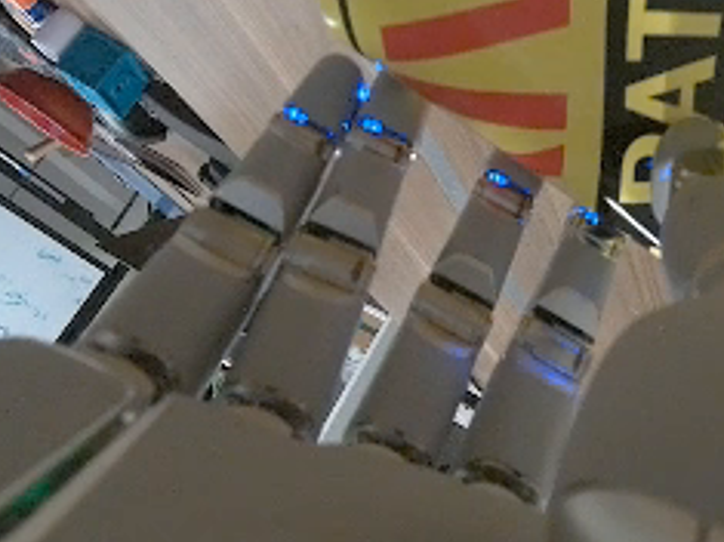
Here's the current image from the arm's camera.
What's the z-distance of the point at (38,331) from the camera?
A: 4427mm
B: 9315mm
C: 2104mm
C

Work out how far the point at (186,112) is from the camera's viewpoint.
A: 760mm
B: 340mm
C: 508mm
A

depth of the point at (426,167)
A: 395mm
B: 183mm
A

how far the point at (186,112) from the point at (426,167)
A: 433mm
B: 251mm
A

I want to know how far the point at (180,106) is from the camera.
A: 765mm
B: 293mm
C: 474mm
A

